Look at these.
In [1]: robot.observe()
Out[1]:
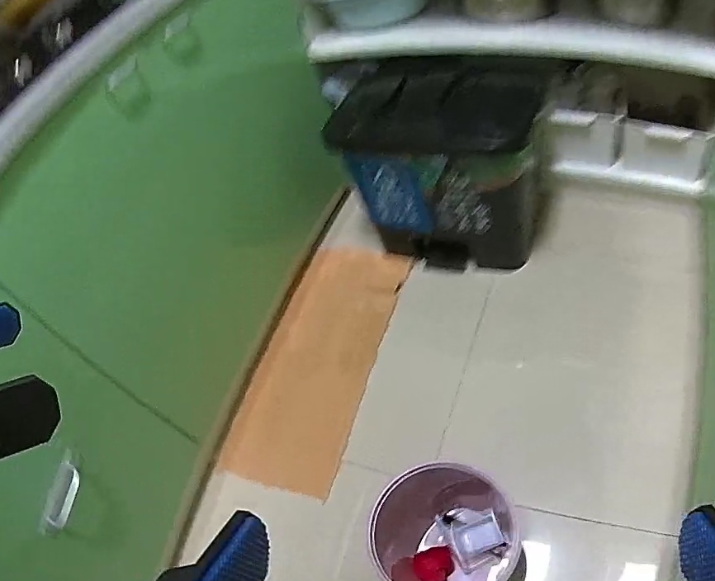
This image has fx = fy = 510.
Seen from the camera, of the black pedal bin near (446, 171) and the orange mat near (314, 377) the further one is the orange mat.
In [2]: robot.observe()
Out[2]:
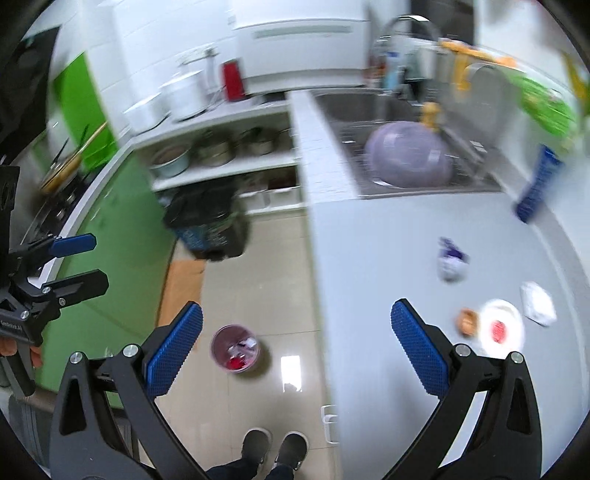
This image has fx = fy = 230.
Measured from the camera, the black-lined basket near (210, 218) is 108 cm away.
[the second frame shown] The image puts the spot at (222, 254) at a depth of 135 cm.
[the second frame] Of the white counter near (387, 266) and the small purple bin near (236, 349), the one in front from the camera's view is the white counter.
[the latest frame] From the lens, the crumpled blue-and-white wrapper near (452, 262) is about 25 cm away.
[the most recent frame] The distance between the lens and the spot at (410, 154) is 41 cm.
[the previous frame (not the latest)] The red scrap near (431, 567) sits 72 cm from the camera.
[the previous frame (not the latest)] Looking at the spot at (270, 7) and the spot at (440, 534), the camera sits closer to the spot at (440, 534).
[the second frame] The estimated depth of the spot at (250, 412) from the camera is 79 cm.
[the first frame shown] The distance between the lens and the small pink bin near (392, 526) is 70 cm.
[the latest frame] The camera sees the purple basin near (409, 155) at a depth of 41 cm.
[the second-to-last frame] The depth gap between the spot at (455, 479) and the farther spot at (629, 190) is 38 cm.
